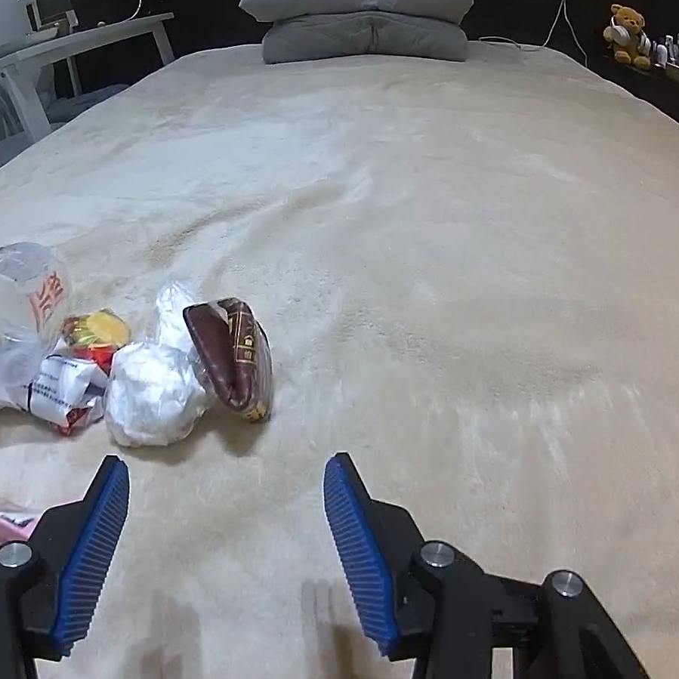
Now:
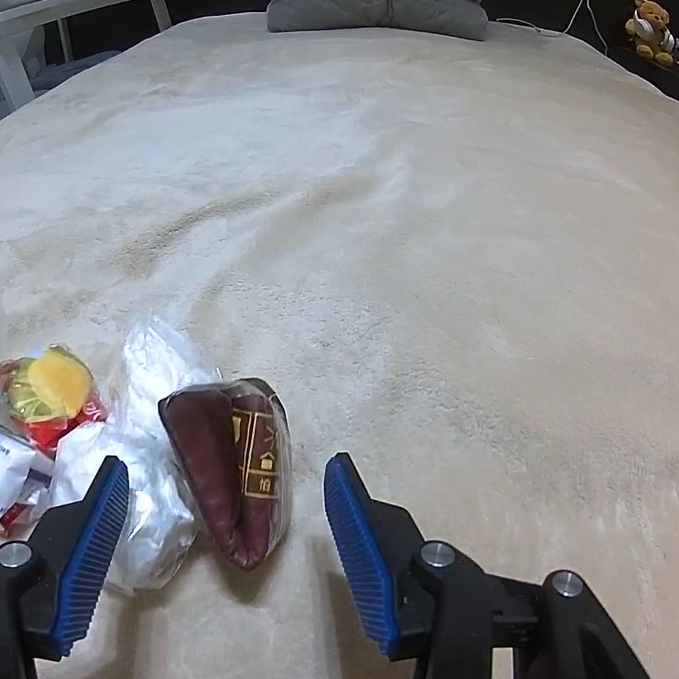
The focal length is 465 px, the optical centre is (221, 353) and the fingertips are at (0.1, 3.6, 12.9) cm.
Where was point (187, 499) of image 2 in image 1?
[201, 378]
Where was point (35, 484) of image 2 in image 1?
[93, 392]
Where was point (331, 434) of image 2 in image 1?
[301, 355]
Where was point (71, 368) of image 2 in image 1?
[116, 322]
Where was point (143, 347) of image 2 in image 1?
[169, 298]
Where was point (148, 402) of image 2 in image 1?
[173, 327]
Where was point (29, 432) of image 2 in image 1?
[91, 354]
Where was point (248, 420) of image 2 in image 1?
[236, 317]
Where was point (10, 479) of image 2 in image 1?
[77, 384]
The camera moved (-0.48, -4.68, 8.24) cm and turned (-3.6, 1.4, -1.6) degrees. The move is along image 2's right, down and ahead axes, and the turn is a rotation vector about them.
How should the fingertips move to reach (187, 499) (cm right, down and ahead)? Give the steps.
Same point in image 1: (201, 378)
Lens distortion: small
Without the rotation = (201, 378) rotated by (3.6, -1.4, 1.6) degrees = (189, 348)
Shift in y = 348 − 499 = -151 px
Pixels from centre = 348 − 353 = -5 px
Depth = (focal length × move down − pixels from centre × move ahead) ÷ shift = (465 × (-4.68) − (-5) × 8.24) ÷ (-151) = (-2176.2 − (-41.2)) ÷ (-151) = -2135 ÷ (-151) = 14.1 cm
Right of the camera ≈ -1.1 cm
Down from the camera ≈ 4.6 cm
From the fingertips = (right, down, depth) − fingertips = (-1.1, 4.6, 14.1) − (0.1, 3.6, 12.9) = (-1.2, 1.0, 1.2) cm
Between the fingers? maybe
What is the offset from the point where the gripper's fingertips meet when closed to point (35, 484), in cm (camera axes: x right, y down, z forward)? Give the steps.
Same point in image 1: (93, 392)
Lens distortion: too large to triangulate
Depth by eye ≈ 16.3 cm
Right of the camera ≈ -7.1 cm
Down from the camera ≈ 5.0 cm
From the fingertips = (right, down, depth) − fingertips = (-7.1, 5.0, 16.3) − (0.1, 3.6, 12.9) = (-7.2, 1.4, 3.4) cm
Between the fingers? no
